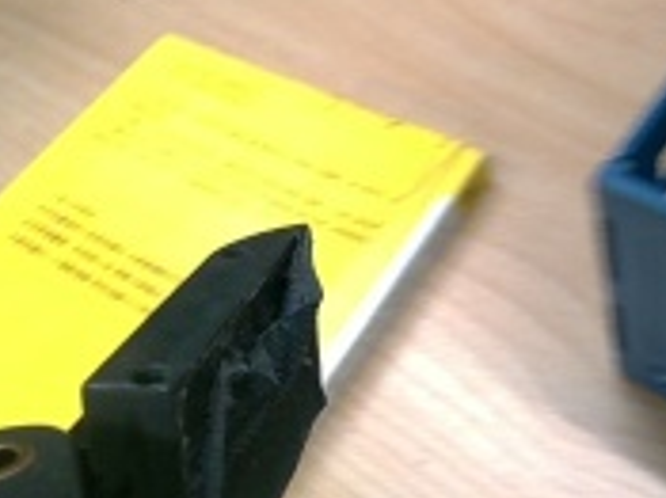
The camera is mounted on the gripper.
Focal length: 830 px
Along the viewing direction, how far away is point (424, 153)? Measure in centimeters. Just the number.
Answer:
27.1
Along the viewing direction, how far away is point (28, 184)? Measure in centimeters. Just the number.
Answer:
31.6
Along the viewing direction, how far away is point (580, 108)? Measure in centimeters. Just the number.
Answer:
28.3
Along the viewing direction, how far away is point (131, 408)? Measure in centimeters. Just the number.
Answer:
7.0
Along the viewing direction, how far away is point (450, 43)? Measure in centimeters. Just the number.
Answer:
32.1
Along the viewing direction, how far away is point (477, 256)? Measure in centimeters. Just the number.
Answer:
26.3
